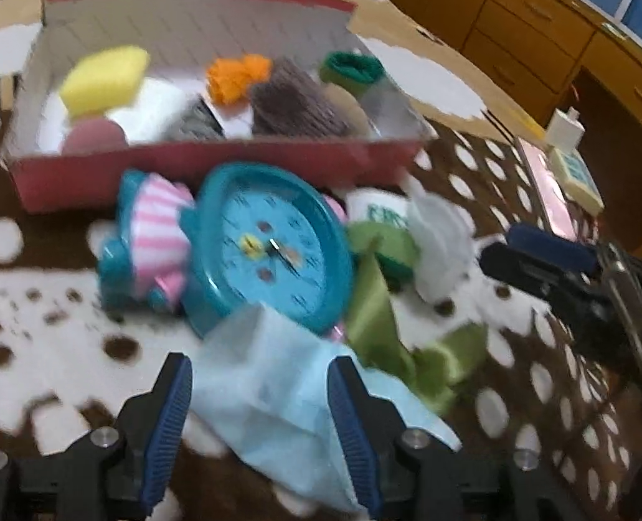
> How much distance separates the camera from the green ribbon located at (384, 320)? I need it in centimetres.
Depth: 17.2 cm.
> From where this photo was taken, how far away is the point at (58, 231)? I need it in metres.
The camera is 0.175 m from the point at (58, 231).
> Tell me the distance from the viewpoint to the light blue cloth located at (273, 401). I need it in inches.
Estimated at 5.4 in.
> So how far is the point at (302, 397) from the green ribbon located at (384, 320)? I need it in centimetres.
approx 5.3 cm
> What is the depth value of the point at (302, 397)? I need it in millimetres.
142 mm, roughly.
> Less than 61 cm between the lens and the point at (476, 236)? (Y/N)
Y
